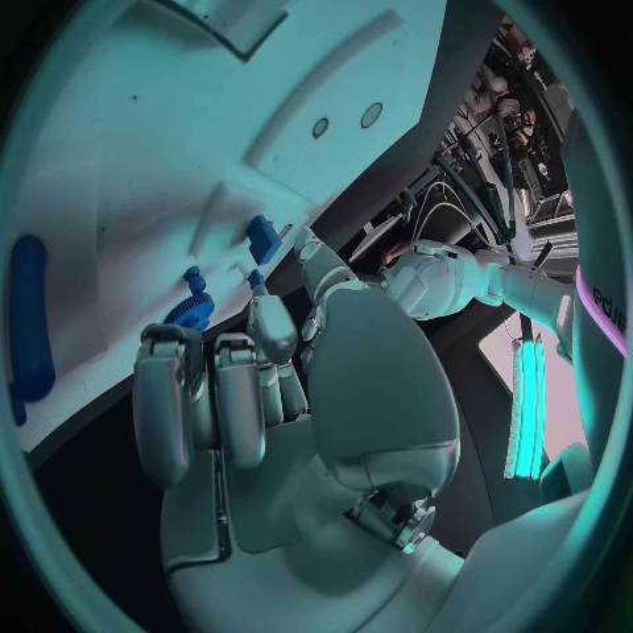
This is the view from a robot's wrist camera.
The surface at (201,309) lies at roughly 0.157 m from the camera.
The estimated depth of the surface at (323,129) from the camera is 0.087 m.
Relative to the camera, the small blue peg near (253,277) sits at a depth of 0.218 m.
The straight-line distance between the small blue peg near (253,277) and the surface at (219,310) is 0.078 m.
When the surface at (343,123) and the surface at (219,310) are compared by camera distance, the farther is the surface at (219,310).
